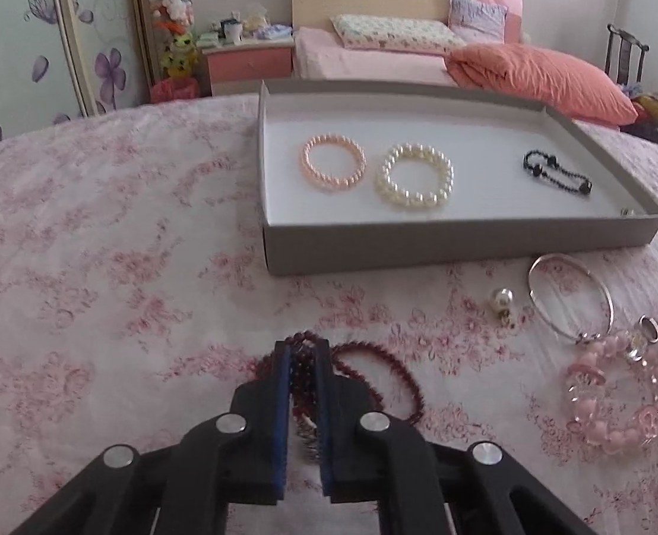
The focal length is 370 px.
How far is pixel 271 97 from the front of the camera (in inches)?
12.25

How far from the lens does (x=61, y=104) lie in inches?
38.42

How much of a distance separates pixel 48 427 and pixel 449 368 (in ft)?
0.63

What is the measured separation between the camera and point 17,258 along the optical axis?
18.9 cm

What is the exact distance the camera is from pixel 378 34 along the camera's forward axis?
1.50 metres

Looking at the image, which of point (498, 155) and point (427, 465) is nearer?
point (427, 465)

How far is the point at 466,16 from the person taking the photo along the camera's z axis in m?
1.68

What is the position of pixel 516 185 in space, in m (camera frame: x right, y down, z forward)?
(0.155, -0.066, 0.267)

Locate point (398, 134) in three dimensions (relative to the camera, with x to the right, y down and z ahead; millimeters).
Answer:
(63, -118, 305)

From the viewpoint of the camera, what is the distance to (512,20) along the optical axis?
5.770 feet

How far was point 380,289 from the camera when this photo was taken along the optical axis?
19.2cm

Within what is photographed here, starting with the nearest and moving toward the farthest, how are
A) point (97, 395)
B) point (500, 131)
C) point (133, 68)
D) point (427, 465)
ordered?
point (427, 465) < point (97, 395) < point (500, 131) < point (133, 68)

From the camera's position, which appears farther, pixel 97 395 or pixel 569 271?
pixel 569 271

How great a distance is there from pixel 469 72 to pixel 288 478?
154.9cm

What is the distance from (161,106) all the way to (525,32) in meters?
2.64

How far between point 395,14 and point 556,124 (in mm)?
1949

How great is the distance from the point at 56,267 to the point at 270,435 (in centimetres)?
20.1

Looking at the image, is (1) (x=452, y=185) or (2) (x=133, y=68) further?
(2) (x=133, y=68)

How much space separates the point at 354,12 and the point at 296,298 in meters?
2.15

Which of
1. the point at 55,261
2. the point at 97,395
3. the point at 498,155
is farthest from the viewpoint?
the point at 498,155

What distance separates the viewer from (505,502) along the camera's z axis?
0.160ft

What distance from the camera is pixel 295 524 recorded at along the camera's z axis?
111 mm

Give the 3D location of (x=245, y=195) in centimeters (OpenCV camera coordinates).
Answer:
(-5.6, -4.9, 24.0)
